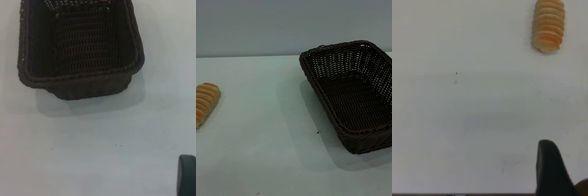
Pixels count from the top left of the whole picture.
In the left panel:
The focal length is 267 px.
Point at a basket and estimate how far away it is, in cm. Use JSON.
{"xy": [80, 49], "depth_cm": 55.5}
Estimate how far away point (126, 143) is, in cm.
46.4
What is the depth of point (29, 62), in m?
0.418
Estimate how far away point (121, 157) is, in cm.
45.1
